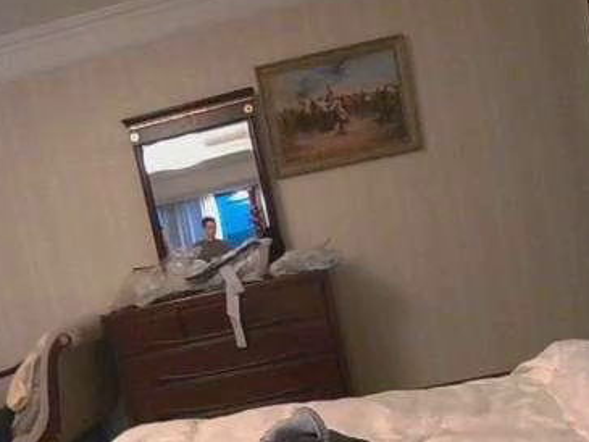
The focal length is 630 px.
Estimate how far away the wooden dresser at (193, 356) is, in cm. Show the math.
Physical span ≈ 113.3 cm
Endpoints: (118, 369), (335, 332)
Apparent span = √((335 - 118)² + (369 - 332)²) = 220 px
Depth = focal length × physical span / apparent span = 630 × 113.3 / 220 = 324.4 cm
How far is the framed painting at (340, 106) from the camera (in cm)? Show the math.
Physical span ≈ 80.9 cm
Endpoints: (267, 122), (412, 91)
Apparent span = √((412 - 267)² + (122 - 91)²) = 148 px
Depth = focal length × physical span / apparent span = 630 × 80.9 / 148 = 344.4 cm
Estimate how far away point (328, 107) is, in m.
3.475
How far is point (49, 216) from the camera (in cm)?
372.1
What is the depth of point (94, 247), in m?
3.713
